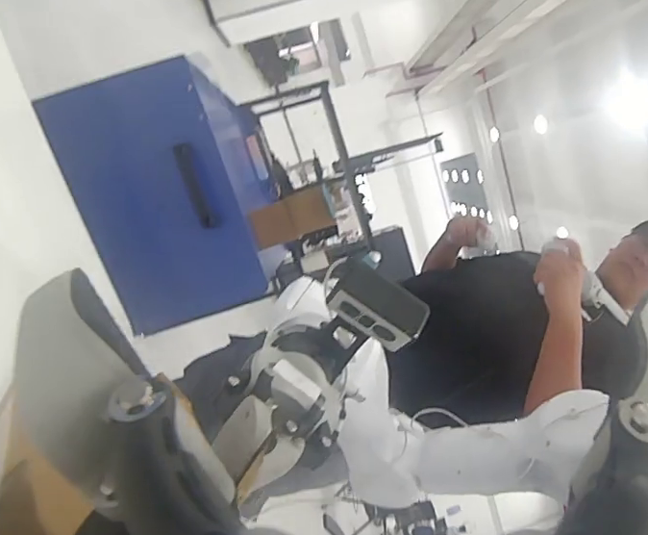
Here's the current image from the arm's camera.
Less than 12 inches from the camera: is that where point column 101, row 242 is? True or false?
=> false
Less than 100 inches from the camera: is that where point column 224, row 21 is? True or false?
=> false
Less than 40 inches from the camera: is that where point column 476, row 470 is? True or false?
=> true
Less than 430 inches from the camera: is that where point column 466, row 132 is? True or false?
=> true
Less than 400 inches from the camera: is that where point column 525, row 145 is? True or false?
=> true
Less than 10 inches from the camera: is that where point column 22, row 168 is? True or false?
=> false
